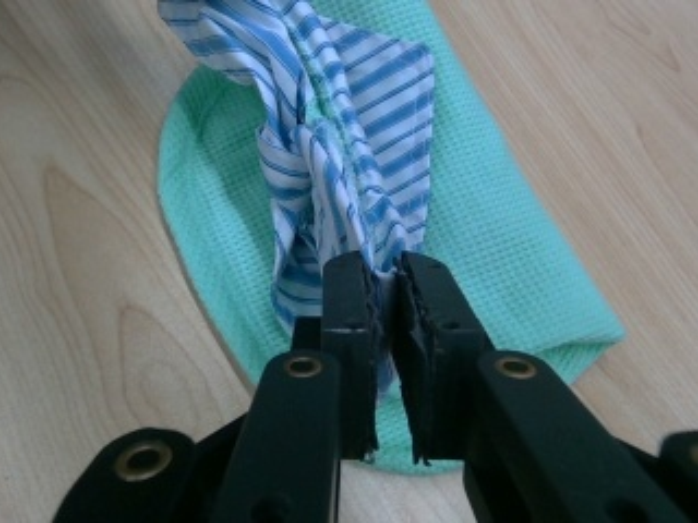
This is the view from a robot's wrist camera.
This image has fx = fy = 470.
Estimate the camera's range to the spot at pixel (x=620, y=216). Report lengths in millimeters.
It's roughly 197 millimeters from the lens.
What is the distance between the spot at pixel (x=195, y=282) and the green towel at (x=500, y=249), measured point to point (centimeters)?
Around 9.9 centimeters.
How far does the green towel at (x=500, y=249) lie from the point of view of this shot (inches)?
That's 6.2 inches.
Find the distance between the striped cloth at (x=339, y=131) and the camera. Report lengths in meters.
The camera is 0.109 meters from the striped cloth at (x=339, y=131).
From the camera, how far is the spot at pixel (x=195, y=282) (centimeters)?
14.8 centimeters or so.
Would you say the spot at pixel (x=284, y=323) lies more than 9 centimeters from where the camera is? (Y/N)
Y
